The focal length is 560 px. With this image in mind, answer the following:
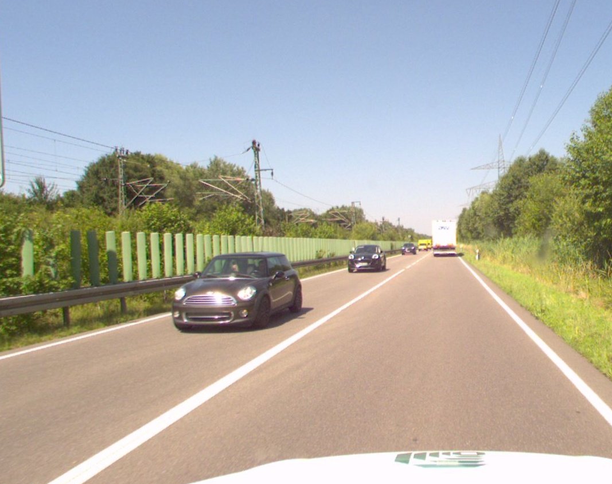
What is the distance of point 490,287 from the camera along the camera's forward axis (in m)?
17.7

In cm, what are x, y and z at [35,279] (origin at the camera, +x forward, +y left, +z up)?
(1160, 469, -69)

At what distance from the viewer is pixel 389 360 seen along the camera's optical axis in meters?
7.15

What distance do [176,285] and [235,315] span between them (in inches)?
220

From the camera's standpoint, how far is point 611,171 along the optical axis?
1723 centimetres

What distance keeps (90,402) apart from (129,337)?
4.50 meters

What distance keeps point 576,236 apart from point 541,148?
22.3m

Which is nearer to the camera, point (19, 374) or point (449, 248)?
point (19, 374)

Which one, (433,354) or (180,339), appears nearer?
(433,354)

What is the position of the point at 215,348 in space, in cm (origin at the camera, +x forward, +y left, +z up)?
(892, 123, -159)

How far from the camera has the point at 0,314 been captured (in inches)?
421

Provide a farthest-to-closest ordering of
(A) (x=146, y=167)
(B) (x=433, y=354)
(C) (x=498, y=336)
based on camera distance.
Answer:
1. (A) (x=146, y=167)
2. (C) (x=498, y=336)
3. (B) (x=433, y=354)

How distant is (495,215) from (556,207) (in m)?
25.0

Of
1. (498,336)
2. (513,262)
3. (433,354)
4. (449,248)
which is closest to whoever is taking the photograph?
(433,354)

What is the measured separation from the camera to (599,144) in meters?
17.2

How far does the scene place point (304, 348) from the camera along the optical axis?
27.8 feet

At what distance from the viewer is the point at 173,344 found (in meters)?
9.68

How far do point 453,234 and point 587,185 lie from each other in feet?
127

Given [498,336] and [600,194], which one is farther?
[600,194]

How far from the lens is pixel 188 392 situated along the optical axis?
20.8 ft

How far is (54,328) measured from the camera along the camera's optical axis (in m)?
12.6

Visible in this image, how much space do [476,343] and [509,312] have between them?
12.3ft

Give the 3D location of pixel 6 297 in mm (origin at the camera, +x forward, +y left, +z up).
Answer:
(11343, 5042, -974)
